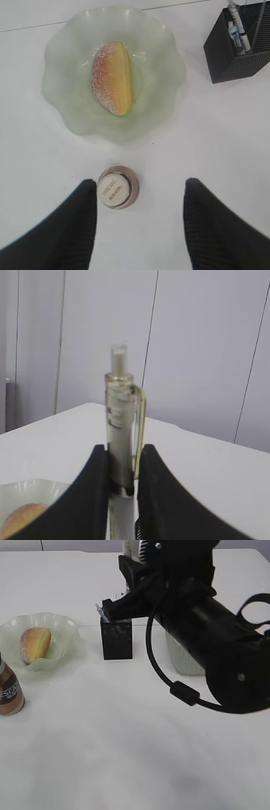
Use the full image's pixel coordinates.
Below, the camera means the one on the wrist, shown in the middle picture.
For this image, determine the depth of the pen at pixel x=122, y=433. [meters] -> 0.109 meters
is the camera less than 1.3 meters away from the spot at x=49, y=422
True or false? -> true
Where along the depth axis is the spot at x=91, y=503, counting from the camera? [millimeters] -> 76 millimeters
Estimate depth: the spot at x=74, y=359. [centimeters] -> 130.2 centimeters
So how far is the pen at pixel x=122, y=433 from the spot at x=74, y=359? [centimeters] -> 124.8 centimeters
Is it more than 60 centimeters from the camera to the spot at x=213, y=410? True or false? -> true
